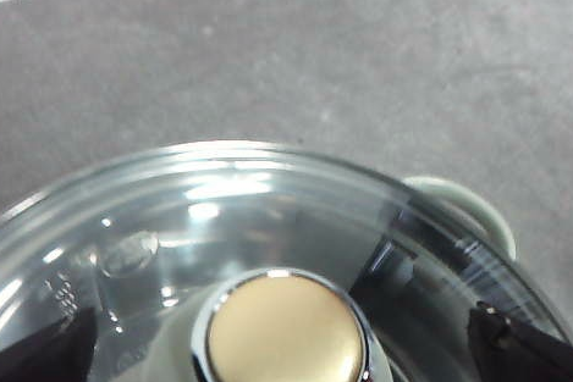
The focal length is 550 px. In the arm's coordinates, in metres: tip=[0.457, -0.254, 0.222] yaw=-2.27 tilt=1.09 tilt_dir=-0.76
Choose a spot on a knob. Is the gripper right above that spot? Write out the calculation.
Knob: at (282, 363)
Where the gripper would land: (278, 350)
Error right in the picture: about 0.001 m
Error up in the picture: about -0.003 m
Picture right, in the arm's axes = (cos(yaw), sin(yaw)) = (cos(-2.27), sin(-2.27)) = (-0.644, -0.765)
Picture up, in the arm's axes = (-sin(yaw), cos(yaw)) = (0.765, -0.644)
Move = error right * picture right + error up * picture up = 0.001 * (-0.644, -0.765) + (-0.003) * (0.765, -0.644) = (-0.003, 0.001) m
Target = tip + move = (0.457, -0.254) + (-0.003, 0.001) = (0.454, -0.253) m
Distance to move = sqrt((-0.003)^2 + 0.001^2) = 0.003 m
Lined up (within 0.02 m)? 0.003 < 0.02, so yes
